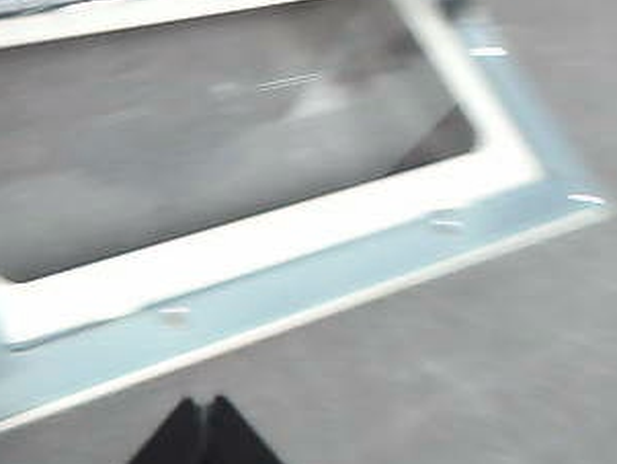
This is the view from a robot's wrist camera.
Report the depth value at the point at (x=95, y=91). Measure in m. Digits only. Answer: 0.38
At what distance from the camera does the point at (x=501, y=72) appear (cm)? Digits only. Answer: 43
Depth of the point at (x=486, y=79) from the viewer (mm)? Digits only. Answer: 427
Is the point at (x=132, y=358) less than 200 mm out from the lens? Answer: nope
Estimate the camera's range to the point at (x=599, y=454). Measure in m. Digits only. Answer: 0.40
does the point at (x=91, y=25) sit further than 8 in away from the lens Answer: yep
